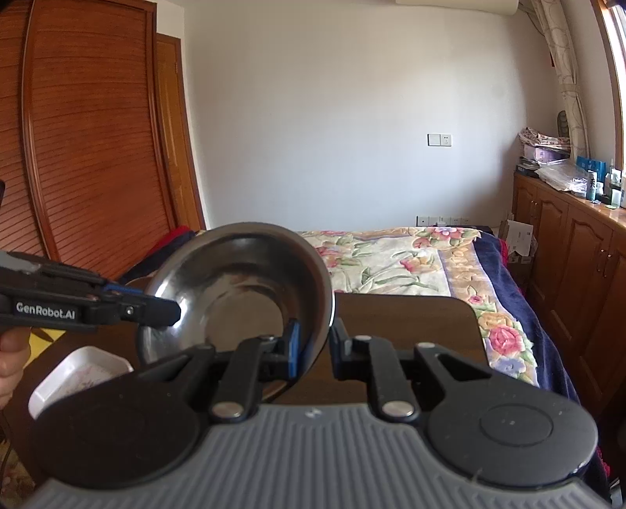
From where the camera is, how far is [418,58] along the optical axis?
1519 mm

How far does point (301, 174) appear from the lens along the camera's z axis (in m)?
2.089

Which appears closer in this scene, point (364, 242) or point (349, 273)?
point (349, 273)

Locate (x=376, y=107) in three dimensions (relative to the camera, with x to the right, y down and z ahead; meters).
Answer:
(0.415, -1.024, 1.752)

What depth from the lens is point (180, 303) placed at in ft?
0.624

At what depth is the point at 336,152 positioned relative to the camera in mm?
1956

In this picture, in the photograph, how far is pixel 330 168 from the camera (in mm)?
2016

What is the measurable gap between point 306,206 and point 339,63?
1.102 m

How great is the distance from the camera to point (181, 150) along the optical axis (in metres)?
2.038

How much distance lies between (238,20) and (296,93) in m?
0.853

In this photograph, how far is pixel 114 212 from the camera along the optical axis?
992 millimetres

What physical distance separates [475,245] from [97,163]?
160.5 centimetres

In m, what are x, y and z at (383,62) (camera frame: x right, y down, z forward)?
(0.458, -1.320, 1.598)

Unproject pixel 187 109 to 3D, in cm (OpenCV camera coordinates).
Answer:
(-108.0, -126.6, 205.4)

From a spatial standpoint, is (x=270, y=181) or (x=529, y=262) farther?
(x=270, y=181)

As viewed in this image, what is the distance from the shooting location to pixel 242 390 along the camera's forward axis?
66mm

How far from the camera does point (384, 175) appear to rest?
1.942m

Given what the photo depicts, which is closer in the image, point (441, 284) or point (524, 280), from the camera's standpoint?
point (441, 284)

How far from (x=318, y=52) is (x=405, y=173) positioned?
107.1 centimetres

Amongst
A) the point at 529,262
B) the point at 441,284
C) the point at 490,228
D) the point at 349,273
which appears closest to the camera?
the point at 441,284

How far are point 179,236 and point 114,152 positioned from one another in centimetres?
54.1

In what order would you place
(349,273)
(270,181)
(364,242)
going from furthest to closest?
1. (270,181)
2. (364,242)
3. (349,273)

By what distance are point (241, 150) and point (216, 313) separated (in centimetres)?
217.6
